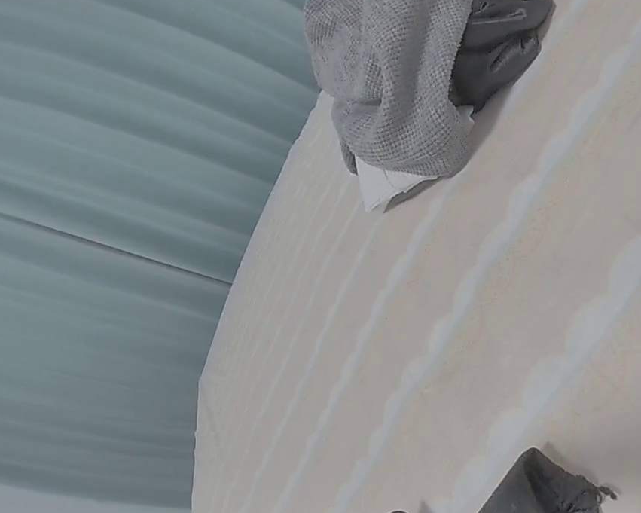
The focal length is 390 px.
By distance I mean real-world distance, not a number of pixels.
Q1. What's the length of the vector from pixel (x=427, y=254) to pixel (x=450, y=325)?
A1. 6.2 cm

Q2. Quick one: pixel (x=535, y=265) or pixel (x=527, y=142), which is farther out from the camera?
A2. pixel (x=527, y=142)

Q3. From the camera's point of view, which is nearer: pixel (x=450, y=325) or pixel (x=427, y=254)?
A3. pixel (x=450, y=325)

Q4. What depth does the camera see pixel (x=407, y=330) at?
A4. 23.7 cm

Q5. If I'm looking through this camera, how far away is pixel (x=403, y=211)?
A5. 30.6 cm

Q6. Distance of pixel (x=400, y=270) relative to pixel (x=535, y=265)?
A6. 12.3 cm

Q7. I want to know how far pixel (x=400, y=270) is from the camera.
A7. 27.4 cm

